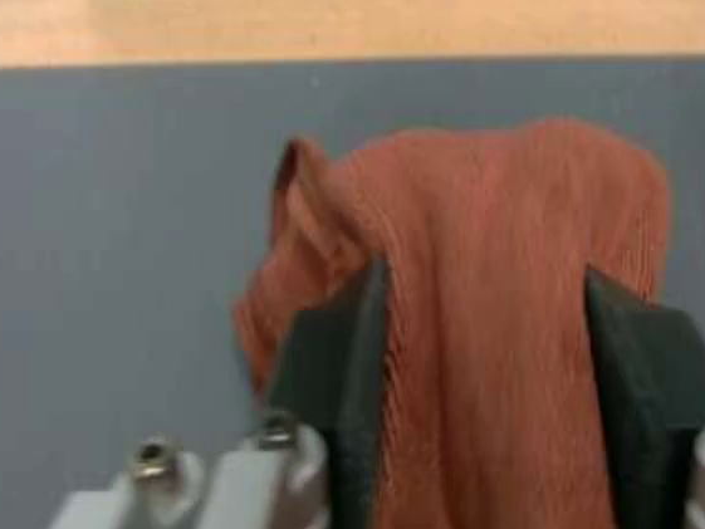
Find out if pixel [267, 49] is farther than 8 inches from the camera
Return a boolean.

true

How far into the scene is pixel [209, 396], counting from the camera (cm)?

22.3 centimeters

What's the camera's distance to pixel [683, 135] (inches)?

10.3 inches

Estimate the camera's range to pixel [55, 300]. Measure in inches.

10.7 inches

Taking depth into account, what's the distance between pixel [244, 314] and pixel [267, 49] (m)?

0.196 meters

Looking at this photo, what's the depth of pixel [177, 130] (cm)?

34.1 centimeters

